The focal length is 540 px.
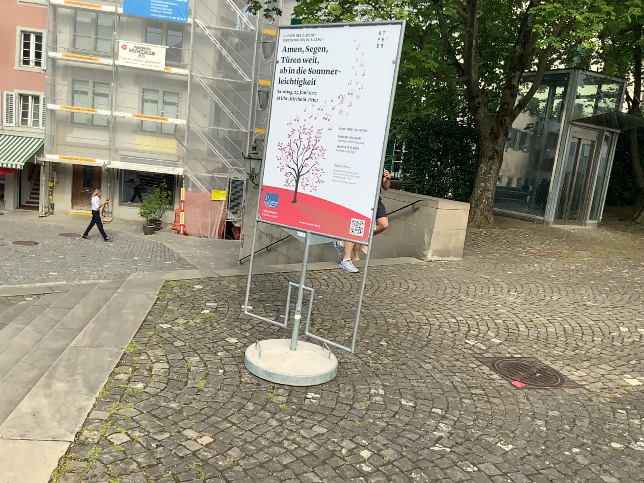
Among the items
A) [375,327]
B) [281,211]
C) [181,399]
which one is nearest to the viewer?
[181,399]

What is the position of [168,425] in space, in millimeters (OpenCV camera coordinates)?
(-728, 901, 2637)

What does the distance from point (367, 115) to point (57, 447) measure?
238 cm

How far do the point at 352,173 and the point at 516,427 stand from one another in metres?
1.77

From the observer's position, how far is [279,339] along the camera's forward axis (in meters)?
3.82

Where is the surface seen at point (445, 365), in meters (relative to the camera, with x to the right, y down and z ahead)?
(0.93, 0.90, 3.91)

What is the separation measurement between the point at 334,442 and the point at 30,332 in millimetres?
2583

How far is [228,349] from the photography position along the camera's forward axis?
145 inches

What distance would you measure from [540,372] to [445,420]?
1311 millimetres

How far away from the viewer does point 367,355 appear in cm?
391

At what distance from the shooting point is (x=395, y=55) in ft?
10.4

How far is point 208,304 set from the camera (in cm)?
452

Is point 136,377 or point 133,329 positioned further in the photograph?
point 133,329

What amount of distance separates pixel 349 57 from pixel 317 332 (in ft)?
6.76

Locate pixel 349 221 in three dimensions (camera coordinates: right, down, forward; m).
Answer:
(0.21, -0.13, 3.39)

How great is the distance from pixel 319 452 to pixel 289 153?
1.94 meters

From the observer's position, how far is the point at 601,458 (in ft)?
9.30

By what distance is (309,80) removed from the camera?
350cm

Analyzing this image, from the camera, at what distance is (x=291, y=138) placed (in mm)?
3611

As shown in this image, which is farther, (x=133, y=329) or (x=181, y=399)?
(x=133, y=329)

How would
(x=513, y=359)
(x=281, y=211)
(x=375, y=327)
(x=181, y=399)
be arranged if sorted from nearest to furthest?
1. (x=181, y=399)
2. (x=281, y=211)
3. (x=513, y=359)
4. (x=375, y=327)

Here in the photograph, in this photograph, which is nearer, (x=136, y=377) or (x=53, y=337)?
(x=136, y=377)

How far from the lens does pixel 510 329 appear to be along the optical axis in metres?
4.82
